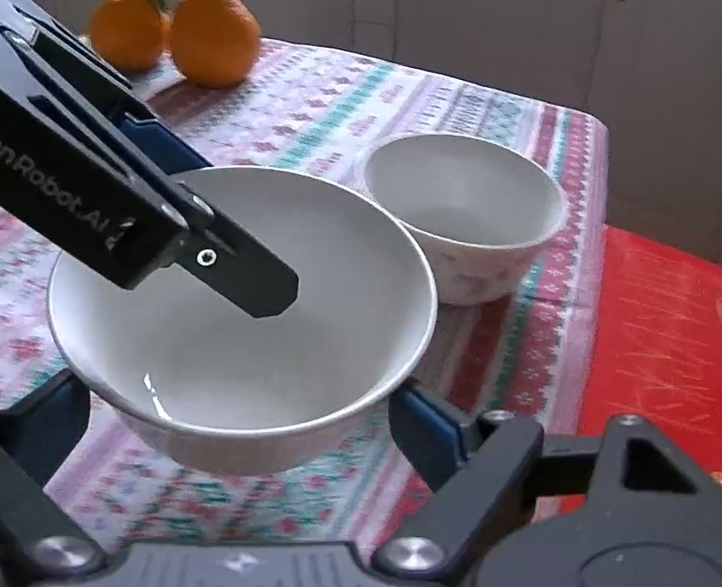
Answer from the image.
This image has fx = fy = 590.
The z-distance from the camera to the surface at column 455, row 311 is thirty centimetres.
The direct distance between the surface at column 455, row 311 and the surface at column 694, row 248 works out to one hundred two centimetres.
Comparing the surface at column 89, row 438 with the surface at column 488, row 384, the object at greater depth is the surface at column 488, row 384.
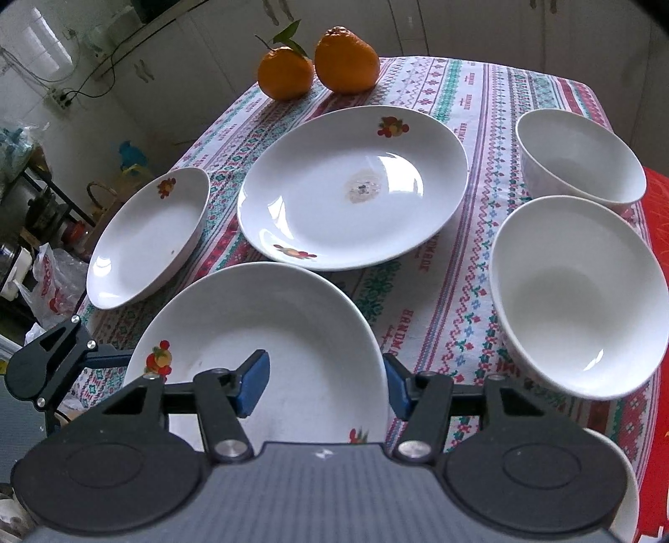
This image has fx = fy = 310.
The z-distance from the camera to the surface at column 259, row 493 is four centimetres.
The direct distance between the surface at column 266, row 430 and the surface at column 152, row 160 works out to one hundred eighty-one centimetres.
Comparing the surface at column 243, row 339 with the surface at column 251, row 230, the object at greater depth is the surface at column 251, row 230.
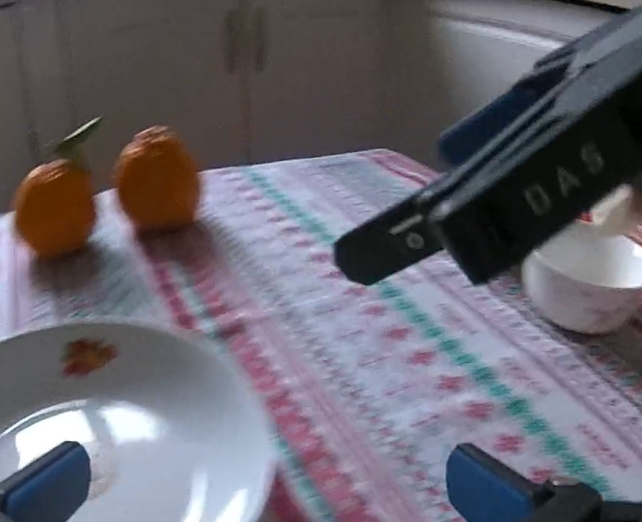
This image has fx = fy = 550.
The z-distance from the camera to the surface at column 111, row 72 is ninety-eight centimetres.
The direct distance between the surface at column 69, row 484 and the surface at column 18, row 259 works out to thirty-eight centimetres.
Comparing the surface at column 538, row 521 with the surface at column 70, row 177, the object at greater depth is the surface at column 70, row 177.
